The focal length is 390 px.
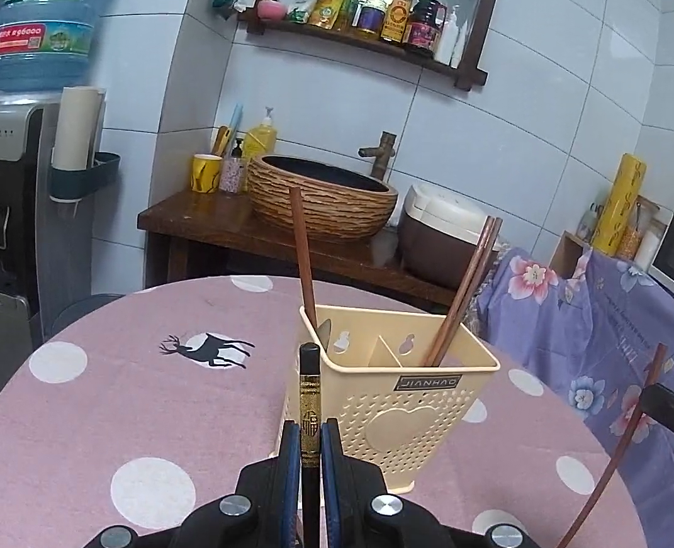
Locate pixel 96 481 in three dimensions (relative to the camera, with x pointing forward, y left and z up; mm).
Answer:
(228, 190, -158)

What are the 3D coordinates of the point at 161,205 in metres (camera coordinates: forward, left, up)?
(0.881, 0.429, 0.182)

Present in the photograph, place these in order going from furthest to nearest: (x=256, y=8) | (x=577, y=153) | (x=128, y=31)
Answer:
1. (x=577, y=153)
2. (x=256, y=8)
3. (x=128, y=31)

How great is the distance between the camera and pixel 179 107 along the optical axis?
0.857 metres

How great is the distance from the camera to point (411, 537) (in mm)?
58

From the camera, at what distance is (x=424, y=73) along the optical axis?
109.4 centimetres

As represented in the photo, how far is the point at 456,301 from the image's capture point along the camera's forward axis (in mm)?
310

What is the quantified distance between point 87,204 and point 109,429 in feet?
2.430

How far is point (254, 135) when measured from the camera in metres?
1.101

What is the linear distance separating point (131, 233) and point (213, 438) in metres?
0.743

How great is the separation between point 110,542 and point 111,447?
279mm

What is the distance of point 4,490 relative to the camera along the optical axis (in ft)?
0.589

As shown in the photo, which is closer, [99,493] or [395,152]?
[99,493]

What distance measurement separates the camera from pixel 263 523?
64 mm

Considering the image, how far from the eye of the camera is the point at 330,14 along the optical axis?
0.948 metres

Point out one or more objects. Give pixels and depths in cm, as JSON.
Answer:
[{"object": "tabletop", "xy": [109, 414], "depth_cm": 29.4}]

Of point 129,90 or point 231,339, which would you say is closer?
point 231,339

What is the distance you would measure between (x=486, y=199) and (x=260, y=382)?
1101 millimetres
